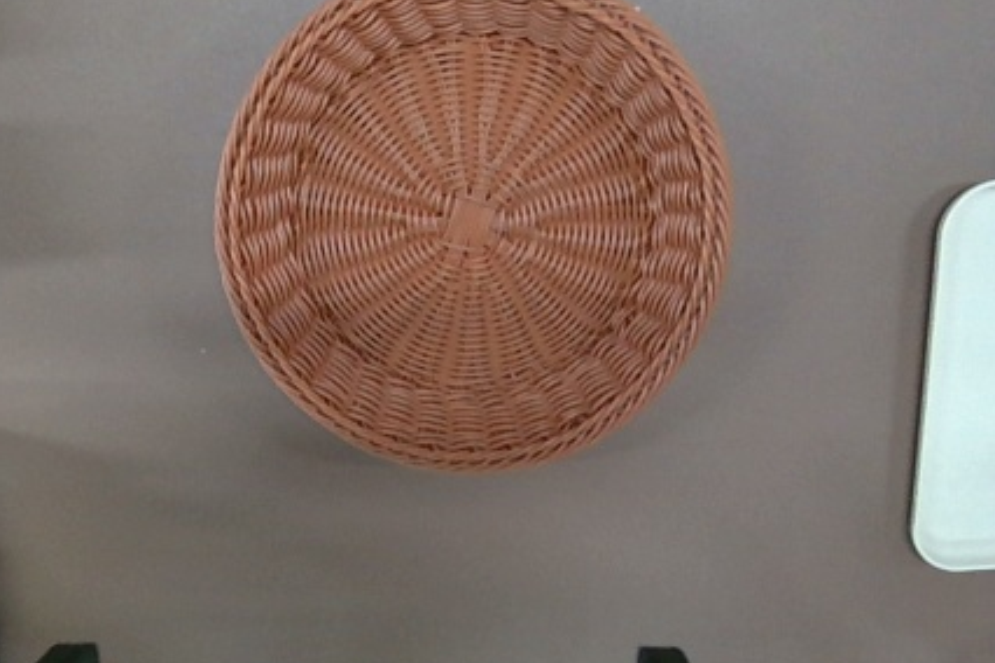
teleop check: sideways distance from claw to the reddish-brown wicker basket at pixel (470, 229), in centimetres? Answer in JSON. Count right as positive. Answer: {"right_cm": 3.1}
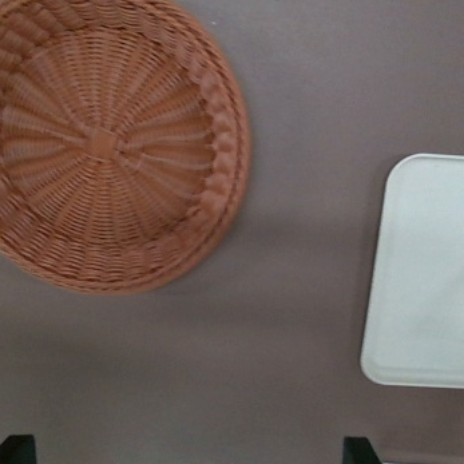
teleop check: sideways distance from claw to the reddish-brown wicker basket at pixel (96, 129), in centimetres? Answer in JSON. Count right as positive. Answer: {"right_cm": -12.2}
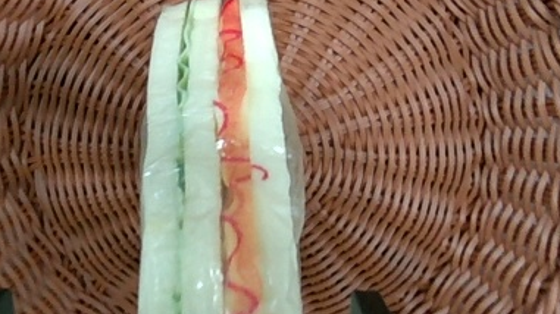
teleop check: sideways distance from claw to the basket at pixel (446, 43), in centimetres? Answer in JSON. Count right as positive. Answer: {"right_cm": 11.2}
